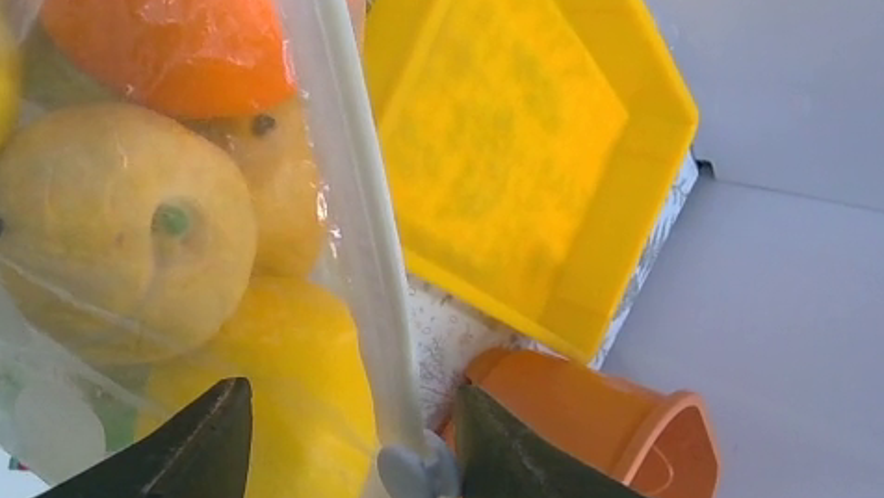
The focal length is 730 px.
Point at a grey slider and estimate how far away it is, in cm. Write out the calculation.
Pixel: (415, 474)
Opposite edges: (389, 492), (456, 458)
Size in the image = √((456 − 389)² + (492 − 458)²) = 75 px
True size ≈ 1.5 cm
Depth = focal length × true size / size in the image = 730 × 1.5 / 75 = 14.6 cm
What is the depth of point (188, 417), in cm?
11.8
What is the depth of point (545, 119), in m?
0.576
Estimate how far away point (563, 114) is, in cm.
59.3
